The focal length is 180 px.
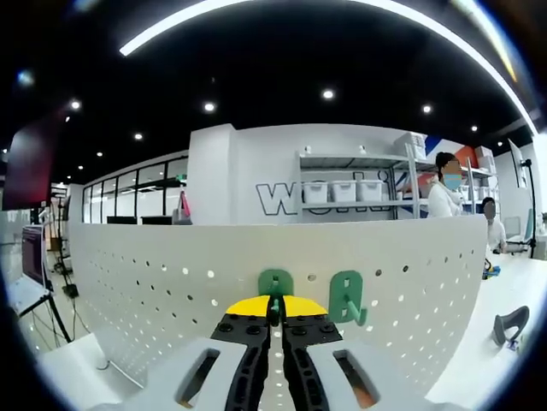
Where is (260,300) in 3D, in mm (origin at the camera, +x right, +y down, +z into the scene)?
(-10, 53, 99)

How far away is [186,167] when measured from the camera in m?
3.266

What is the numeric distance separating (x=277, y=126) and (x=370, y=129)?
5.064 ft

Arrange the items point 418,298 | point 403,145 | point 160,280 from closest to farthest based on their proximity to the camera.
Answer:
point 418,298 < point 160,280 < point 403,145

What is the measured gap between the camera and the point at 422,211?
1.836 meters

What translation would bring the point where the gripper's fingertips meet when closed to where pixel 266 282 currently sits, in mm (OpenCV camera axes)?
(-19, -4, -4)

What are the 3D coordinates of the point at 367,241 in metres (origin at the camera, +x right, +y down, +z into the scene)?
(0.064, 0.021, 0.115)

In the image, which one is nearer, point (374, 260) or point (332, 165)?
point (374, 260)

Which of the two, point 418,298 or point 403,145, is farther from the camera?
point 403,145

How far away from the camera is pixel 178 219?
7.549ft

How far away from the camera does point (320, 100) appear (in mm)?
2384

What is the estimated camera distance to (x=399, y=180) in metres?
2.344

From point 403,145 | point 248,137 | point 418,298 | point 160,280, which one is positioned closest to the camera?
point 418,298

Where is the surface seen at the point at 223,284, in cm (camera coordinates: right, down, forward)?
(-4.1, 5.7, 12.9)

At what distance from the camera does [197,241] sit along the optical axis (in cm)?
13.2

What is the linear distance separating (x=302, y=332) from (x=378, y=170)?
291.2 centimetres

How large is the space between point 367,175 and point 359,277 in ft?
9.008

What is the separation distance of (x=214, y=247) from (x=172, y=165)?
13.111 ft

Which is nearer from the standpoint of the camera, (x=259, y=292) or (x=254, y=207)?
(x=259, y=292)

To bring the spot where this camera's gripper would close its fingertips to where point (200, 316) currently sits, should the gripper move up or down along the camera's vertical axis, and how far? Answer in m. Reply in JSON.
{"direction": "down", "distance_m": 0.038}

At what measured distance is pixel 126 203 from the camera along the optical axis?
348.6 cm

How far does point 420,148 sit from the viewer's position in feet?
6.052

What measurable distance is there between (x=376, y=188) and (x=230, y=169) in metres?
1.947

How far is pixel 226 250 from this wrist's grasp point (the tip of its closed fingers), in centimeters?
5.5

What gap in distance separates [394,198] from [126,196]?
5.806 meters

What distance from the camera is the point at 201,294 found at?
13.2 cm

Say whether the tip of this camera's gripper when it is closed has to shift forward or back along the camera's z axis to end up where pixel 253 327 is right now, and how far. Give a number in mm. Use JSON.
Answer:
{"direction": "back", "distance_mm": 61}
